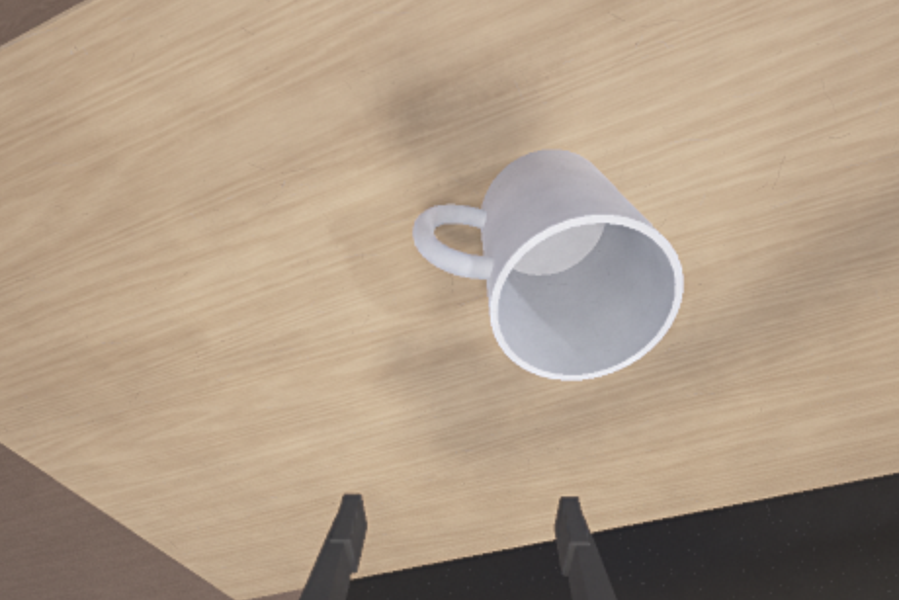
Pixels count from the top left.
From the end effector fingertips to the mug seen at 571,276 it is 7 inches.
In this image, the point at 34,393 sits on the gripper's left.
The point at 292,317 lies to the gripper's left.
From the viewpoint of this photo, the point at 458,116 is 9 inches away.
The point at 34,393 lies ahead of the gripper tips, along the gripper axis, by 7 inches.
